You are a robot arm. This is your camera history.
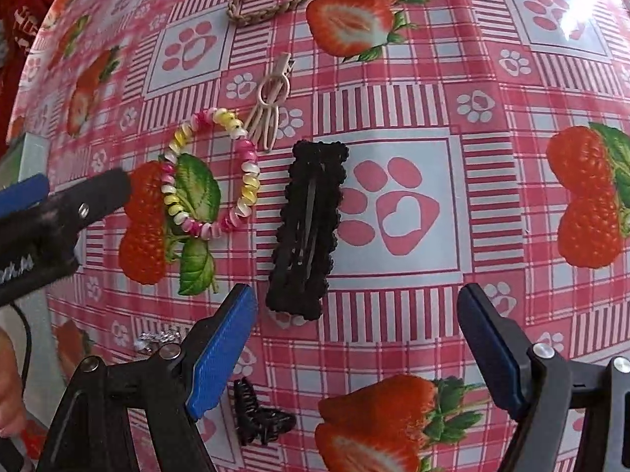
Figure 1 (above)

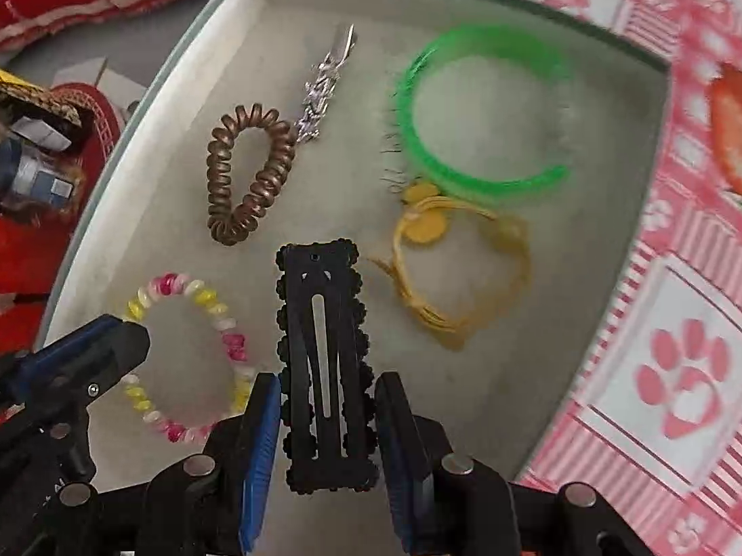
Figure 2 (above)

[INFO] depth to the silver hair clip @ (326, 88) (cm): 16.7
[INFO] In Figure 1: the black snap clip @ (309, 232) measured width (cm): 2.7
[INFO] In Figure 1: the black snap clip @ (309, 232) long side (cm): 8.0
